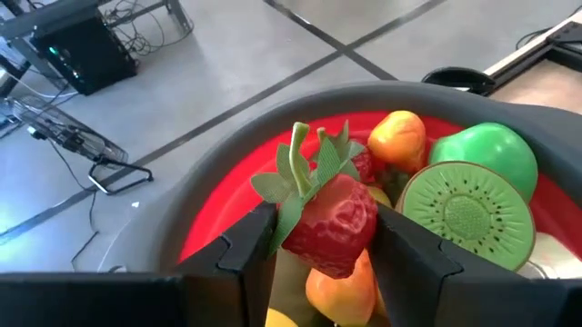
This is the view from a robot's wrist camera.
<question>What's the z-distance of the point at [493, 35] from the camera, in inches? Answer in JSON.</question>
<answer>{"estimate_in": 74.1}</answer>
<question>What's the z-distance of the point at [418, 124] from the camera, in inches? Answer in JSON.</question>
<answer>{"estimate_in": 6.1}</answer>
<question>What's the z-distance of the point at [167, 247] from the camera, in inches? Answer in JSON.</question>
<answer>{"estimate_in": 5.4}</answer>
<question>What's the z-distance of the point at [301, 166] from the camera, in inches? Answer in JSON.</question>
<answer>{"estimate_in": 4.0}</answer>
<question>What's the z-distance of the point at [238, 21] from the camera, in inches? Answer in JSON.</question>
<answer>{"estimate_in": 103.9}</answer>
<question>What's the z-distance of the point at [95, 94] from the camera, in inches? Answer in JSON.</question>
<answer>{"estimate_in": 91.2}</answer>
